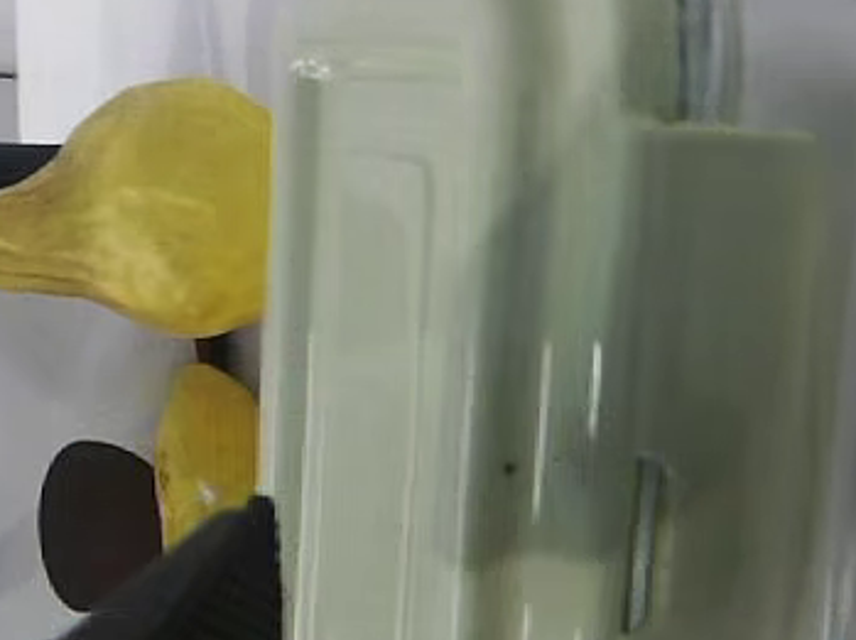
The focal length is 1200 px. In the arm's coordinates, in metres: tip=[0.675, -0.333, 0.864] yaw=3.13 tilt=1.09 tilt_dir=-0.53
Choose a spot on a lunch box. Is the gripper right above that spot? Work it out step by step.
Lunch box: pixel (553, 420)
Spot straight below the gripper: (610, 573)
Offset right in the picture ~ -0.004 m
Offset up in the picture ~ 0.016 m
Picture right, in the arm's axes = (cos(yaw), sin(yaw)) = (cos(3.13), sin(3.13)) = (-1.000, 0.012)
Picture up, in the arm's axes = (-sin(yaw), cos(yaw)) = (-0.012, -1.000)
Move = offset right * picture right + offset up * picture up = -0.004 * (-1.000, 0.012) + 0.016 * (-0.012, -1.000) = (0.004, -0.016) m
Goal = tip + move = (0.675, -0.333) + (0.004, -0.016) = (0.679, -0.349) m
Distance to move = sqrt(0.004**2 + (-0.016)**2) = 0.016 m
Lined up (within 0.02 m)? 0.016 < 0.02, so yes
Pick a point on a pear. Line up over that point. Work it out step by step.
Pear: pixel (136, 231)
Spot straight below the gripper: (610, 573)
Offset right in the picture ~ -0.236 m
Offset up in the picture ~ 0.056 m
Picture right, in the arm's axes = (cos(yaw), sin(yaw)) = (cos(3.13), sin(3.13)) = (-1.000, 0.012)
Picture up, in the arm's axes = (-sin(yaw), cos(yaw)) = (-0.012, -1.000)
Move = offset right * picture right + offset up * picture up = -0.236 * (-1.000, 0.012) + 0.056 * (-0.012, -1.000) = (0.235, -0.059) m
Goal = tip + move = (0.675, -0.333) + (0.235, -0.059) = (0.910, -0.392) m
Distance to move = sqrt(0.235**2 + (-0.059)**2) = 0.242 m
Lined up before the move (within 0.02 m)? 0.242 >= 0.02, so no
